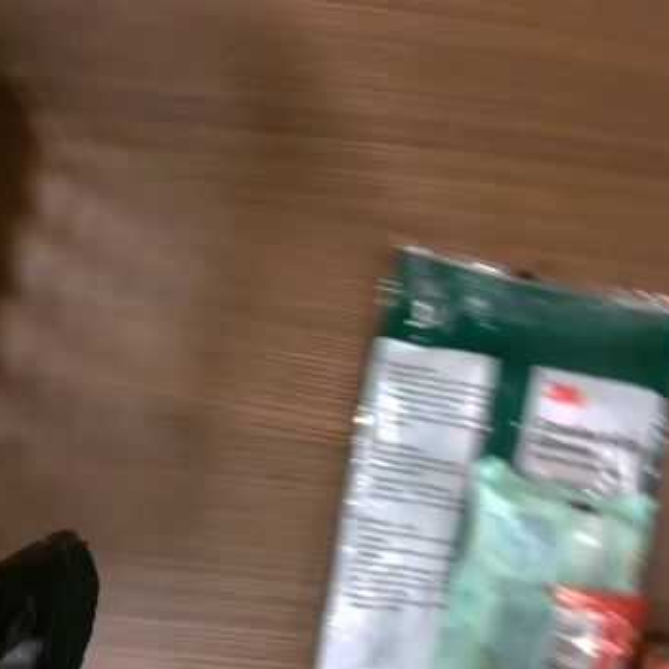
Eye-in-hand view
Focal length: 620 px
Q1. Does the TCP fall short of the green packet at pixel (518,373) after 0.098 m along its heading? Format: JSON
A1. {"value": true}

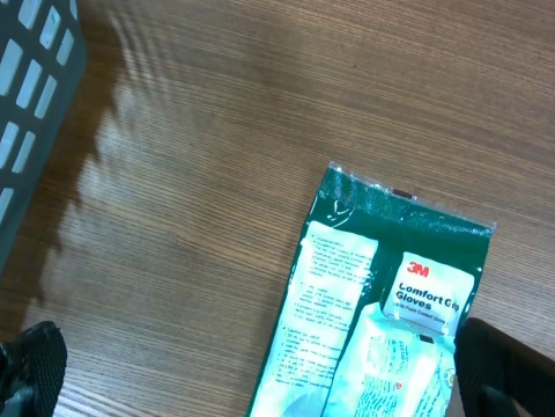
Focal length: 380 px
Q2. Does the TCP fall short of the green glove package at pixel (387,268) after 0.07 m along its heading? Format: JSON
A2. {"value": true}

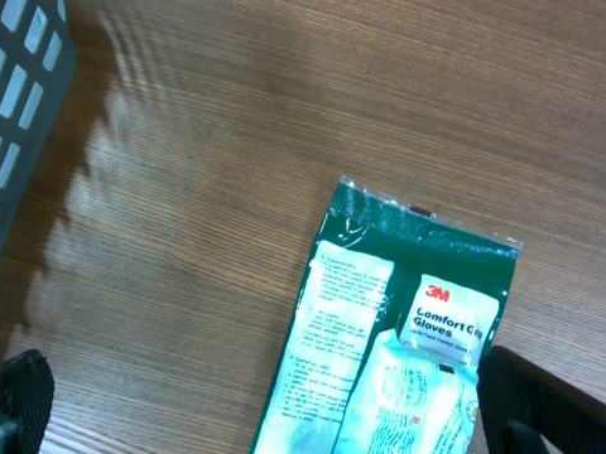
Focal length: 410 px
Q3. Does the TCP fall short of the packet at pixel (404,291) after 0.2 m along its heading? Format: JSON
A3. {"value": false}

